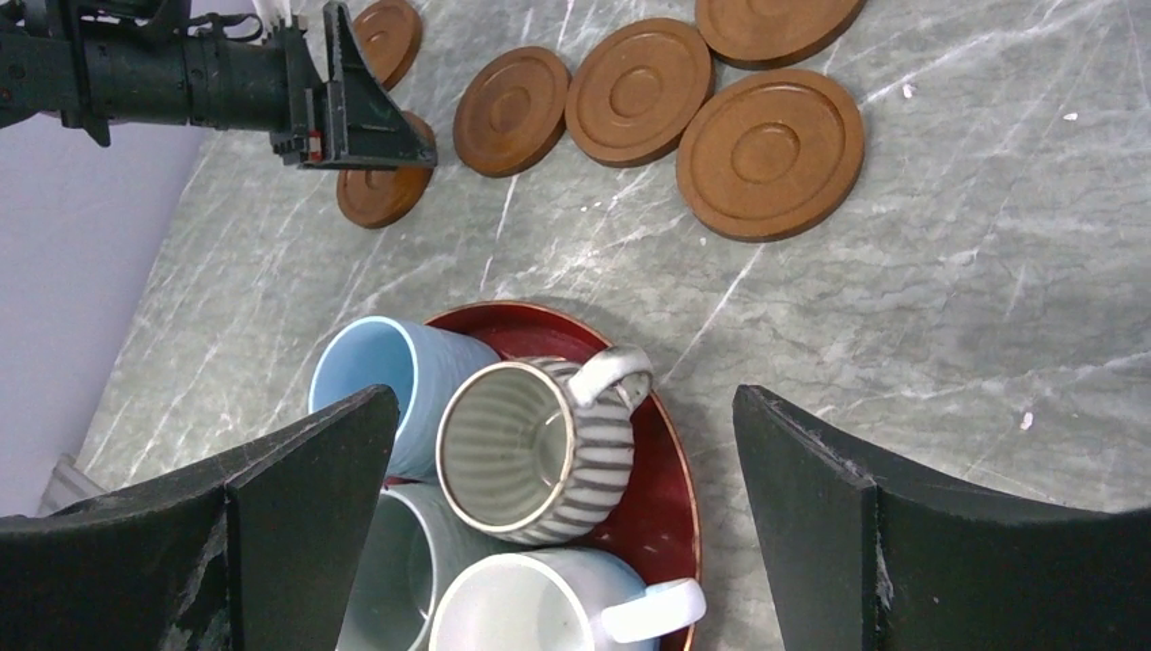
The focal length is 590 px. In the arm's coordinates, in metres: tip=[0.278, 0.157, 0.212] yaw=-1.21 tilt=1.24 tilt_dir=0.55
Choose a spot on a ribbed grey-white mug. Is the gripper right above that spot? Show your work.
Ribbed grey-white mug: at (534, 441)
Going straight down, the gripper lands at: (756, 463)
Error right in the image ≈ -0.126 m
Error up in the image ≈ 0.017 m
Image right, in the arm's axes = (cos(yaw), sin(yaw)) = (cos(-1.21), sin(-1.21)) = (0.353, -0.936)
Image up, in the arm's axes = (-sin(yaw), cos(yaw)) = (0.936, 0.353)
Move = error right * image right + error up * image up = -0.126 * (0.353, -0.936) + 0.017 * (0.936, 0.353) = (-0.029, 0.124) m
Goal = tip + move = (0.278, 0.157) + (-0.029, 0.124) = (0.249, 0.281) m
Distance to move = sqrt((-0.029)^2 + 0.124^2) = 0.127 m
Lined up (within 0.02 m)? 0.127 >= 0.02, so no
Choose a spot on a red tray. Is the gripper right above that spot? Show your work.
Red tray: at (649, 532)
Going straight down, the gripper lands at: (756, 463)
Error right in the image ≈ -0.062 m
Error up in the image ≈ -0.036 m
Image right, in the arm's axes = (cos(yaw), sin(yaw)) = (cos(-1.21), sin(-1.21)) = (0.353, -0.936)
Image up, in the arm's axes = (-sin(yaw), cos(yaw)) = (0.936, 0.353)
Move = error right * image right + error up * image up = -0.062 * (0.353, -0.936) + (-0.036) * (0.936, 0.353) = (-0.056, 0.045) m
Goal = tip + move = (0.278, 0.157) + (-0.056, 0.045) = (0.222, 0.202) m
Distance to move = sqrt((-0.056)^2 + 0.045^2) = 0.072 m
Lined up (within 0.02 m)? 0.072 >= 0.02, so no
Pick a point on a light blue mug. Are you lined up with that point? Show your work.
Light blue mug: at (417, 358)
Going straight down, the gripper lands at: (756, 463)
Error right in the image ≈ -0.161 m
Error up in the image ≈ 0.057 m
Image right, in the arm's axes = (cos(yaw), sin(yaw)) = (cos(-1.21), sin(-1.21)) = (0.353, -0.936)
Image up, in the arm's axes = (-sin(yaw), cos(yaw)) = (0.936, 0.353)
Move = error right * image right + error up * image up = -0.161 * (0.353, -0.936) + 0.057 * (0.936, 0.353) = (-0.003, 0.171) m
Goal = tip + move = (0.278, 0.157) + (-0.003, 0.171) = (0.275, 0.328) m
Distance to move = sqrt((-0.003)^2 + 0.171^2) = 0.171 m
Lined up (within 0.02 m)? 0.171 >= 0.02, so no
